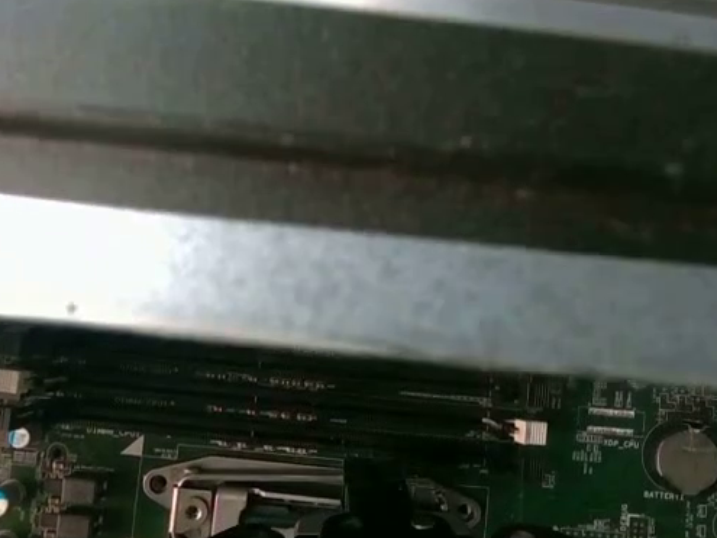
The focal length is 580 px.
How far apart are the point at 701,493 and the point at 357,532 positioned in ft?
0.445

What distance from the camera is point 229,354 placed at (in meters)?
0.172

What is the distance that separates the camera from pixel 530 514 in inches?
7.07

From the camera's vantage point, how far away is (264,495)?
0.559 ft

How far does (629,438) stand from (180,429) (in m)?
0.140

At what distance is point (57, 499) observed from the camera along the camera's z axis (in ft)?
0.551

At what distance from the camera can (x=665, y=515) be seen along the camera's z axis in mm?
182

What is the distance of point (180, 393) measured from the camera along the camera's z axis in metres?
0.174

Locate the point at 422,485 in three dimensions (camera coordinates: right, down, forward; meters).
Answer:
(0.019, 0.065, 0.174)

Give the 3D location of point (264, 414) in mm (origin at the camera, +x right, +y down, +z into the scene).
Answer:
(-29, 44, 175)

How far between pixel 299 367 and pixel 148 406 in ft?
0.158

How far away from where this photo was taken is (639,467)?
0.183m

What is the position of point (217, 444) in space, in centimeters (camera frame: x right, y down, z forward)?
(-4.3, 5.3, 17.4)

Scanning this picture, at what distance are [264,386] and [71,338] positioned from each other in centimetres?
6.0

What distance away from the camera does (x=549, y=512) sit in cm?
18.0

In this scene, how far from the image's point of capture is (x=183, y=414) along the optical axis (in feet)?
0.569
